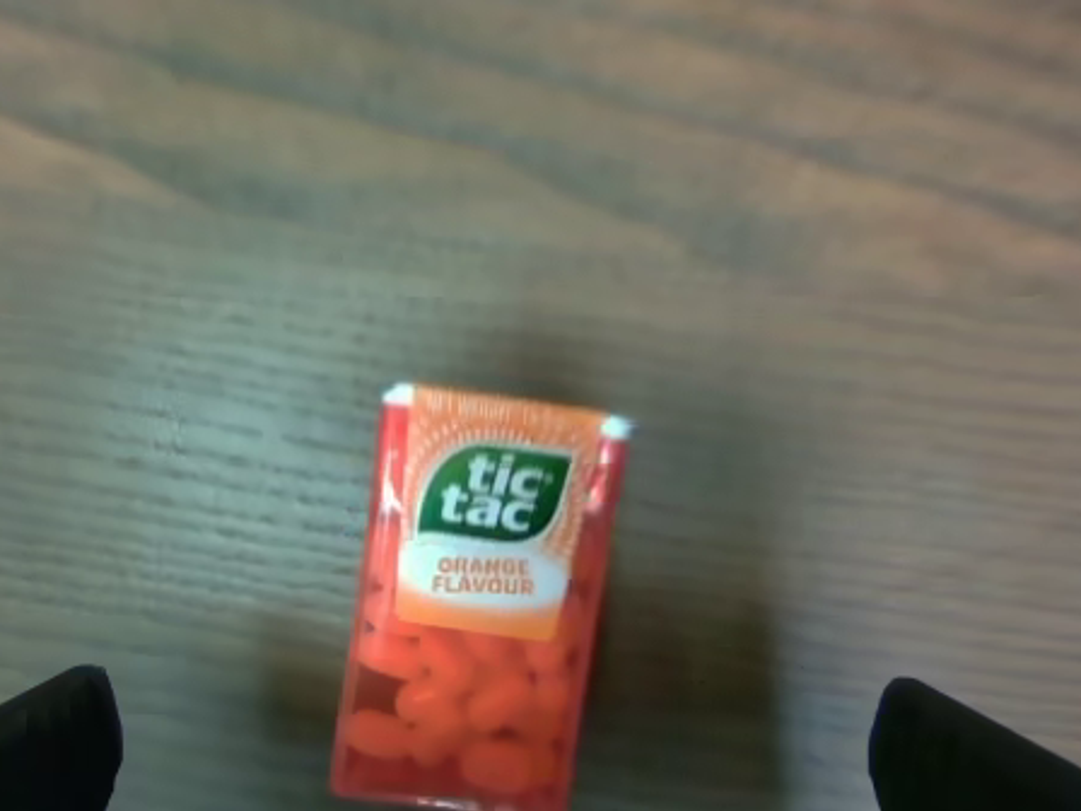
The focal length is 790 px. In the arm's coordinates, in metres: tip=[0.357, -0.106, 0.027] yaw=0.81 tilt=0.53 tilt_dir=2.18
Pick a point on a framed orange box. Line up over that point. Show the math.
Framed orange box: at (483, 602)
Going straight down, the gripper lands at: (473, 686)
Error right in the picture ≈ 0.001 m
Error up in the picture ≈ 0.012 m
Picture right, in the arm's axes = (cos(yaw), sin(yaw)) = (cos(0.81), sin(0.81)) = (0.689, 0.724)
Picture up, in the arm's axes = (-sin(yaw), cos(yaw)) = (-0.724, 0.689)
Move = error right × picture right + error up × picture up = 0.001 × (0.689, 0.724) + 0.012 × (-0.724, 0.689) = (-0.008, 0.009) m
Target = tip + move = (0.357, -0.106) + (-0.008, 0.009) = (0.349, -0.097) m
Length of the move = √((-0.008)² + 0.009²) = 0.012 m
Lined up already (within 0.02 m)? 0.012 < 0.02, so yes
